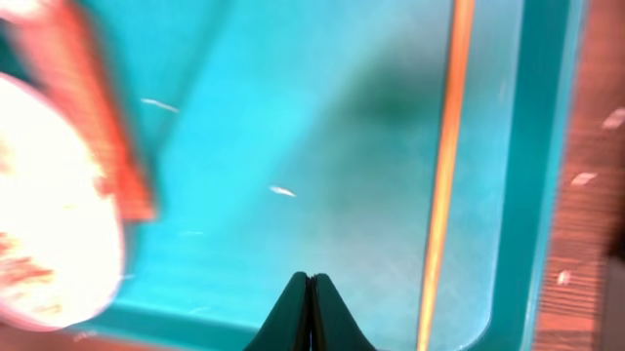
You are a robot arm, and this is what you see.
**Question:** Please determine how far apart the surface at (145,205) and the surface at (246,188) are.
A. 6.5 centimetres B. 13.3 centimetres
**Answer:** A

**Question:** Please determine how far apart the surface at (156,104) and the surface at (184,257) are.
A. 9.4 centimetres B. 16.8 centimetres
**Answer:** A

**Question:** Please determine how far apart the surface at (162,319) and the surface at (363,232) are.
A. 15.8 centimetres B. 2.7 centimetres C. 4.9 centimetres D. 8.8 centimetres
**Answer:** A

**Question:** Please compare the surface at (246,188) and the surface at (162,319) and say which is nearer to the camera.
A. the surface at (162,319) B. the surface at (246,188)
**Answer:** B

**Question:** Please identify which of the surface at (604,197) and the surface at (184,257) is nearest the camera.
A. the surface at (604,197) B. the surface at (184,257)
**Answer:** A

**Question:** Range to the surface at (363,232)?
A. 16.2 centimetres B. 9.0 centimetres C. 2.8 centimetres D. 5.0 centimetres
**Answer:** A

